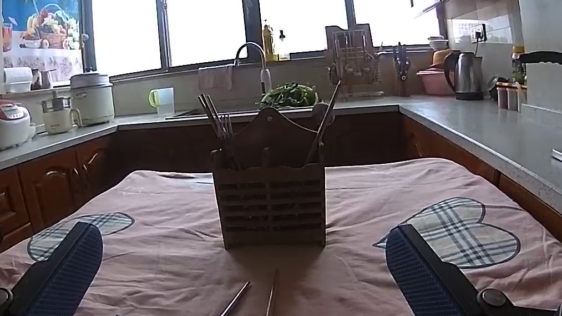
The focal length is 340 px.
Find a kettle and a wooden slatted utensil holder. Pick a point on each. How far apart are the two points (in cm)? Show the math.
Kettle: pixel (468, 75), depth: about 132.1 cm
Wooden slatted utensil holder: pixel (271, 203), depth: about 43.8 cm
Gap across the image: about 106.2 cm
Depth gap = 132.1 - 43.8 = 88.3 cm
Total distance = sqrt(gap across the image^2 + depth gap^2) = sqrt(106.2^2 + 88.3^2) = 138.1 cm
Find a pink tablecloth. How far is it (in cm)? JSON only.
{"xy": [346, 300], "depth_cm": 30.4}
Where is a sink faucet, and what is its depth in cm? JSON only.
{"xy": [265, 76], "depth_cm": 196.7}
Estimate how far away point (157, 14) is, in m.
2.402
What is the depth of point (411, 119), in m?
1.210
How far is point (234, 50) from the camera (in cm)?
233.7
